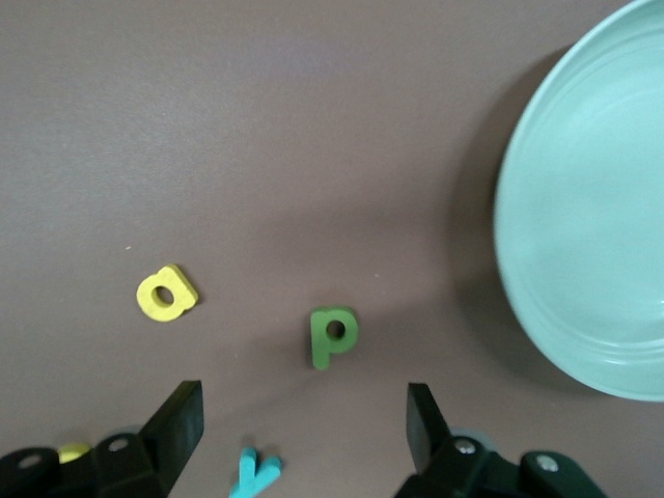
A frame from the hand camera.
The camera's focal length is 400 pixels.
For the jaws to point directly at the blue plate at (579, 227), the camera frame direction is up.
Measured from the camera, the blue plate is 20.7 cm away.
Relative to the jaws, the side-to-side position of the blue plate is 13.8 cm to the right.
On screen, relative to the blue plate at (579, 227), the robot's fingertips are lower.
